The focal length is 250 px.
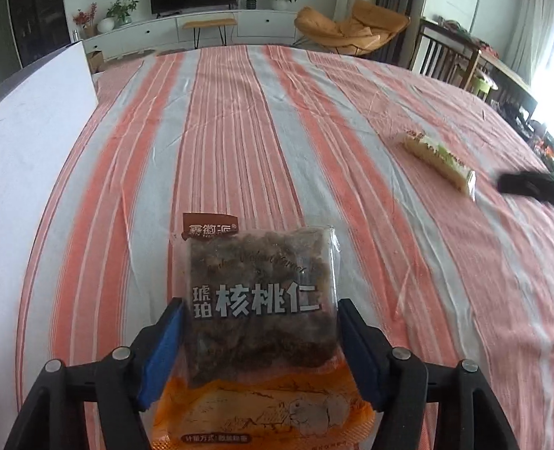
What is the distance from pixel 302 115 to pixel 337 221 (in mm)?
136

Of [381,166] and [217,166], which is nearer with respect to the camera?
[217,166]

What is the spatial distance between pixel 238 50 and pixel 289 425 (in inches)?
19.64

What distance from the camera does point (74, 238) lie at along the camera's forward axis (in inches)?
5.27

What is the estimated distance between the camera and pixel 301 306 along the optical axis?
0.10m

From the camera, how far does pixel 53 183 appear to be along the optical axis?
0.519 feet

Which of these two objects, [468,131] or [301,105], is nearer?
[301,105]

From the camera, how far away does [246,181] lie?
0.582 ft

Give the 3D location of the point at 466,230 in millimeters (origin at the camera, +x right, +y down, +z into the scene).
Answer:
(164, 3, 176)

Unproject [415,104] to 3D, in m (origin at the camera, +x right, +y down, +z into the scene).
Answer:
(0.220, -0.191, 0.324)

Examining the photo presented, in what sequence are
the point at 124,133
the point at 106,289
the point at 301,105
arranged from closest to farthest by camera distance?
the point at 106,289
the point at 124,133
the point at 301,105

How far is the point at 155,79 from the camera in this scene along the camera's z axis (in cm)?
29.2

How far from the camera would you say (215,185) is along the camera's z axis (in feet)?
0.56

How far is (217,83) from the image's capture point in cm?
28.2

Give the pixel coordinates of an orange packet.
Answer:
(257,418)

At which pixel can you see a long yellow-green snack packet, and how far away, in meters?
(438, 160), 0.210 meters

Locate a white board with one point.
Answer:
[9,168]

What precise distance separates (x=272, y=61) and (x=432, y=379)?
16.79 inches

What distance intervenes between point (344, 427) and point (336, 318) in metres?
0.05

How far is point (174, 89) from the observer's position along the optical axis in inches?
10.59

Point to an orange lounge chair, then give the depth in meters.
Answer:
[351,27], 1.367 meters

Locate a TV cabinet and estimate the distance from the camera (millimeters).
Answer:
(167, 33), 1756 millimeters
